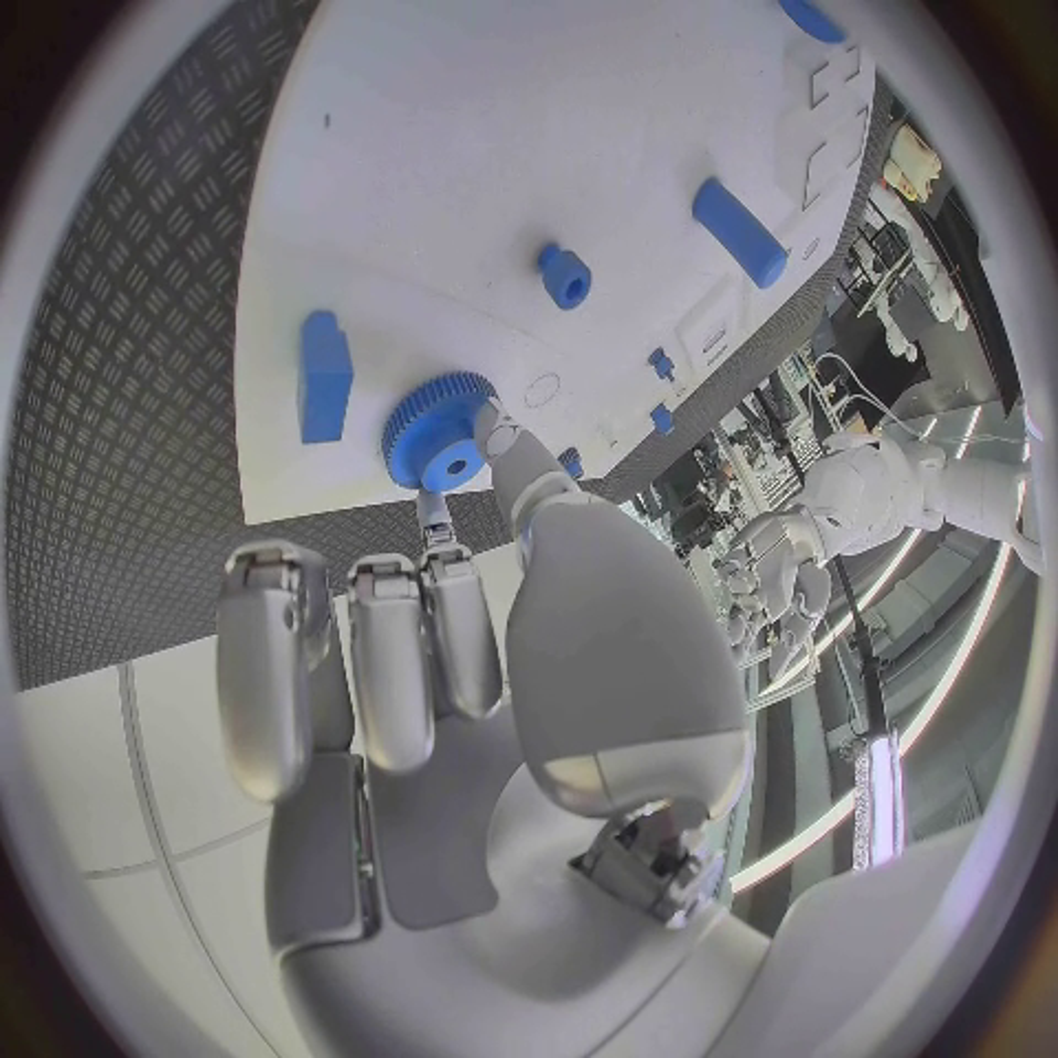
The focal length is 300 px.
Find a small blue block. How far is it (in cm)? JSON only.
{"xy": [325, 373], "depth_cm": 6.0}
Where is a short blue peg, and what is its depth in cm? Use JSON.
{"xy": [565, 276], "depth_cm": 7.4}
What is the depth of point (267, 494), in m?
0.107
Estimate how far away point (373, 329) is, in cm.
8.0
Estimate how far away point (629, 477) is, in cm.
49.5
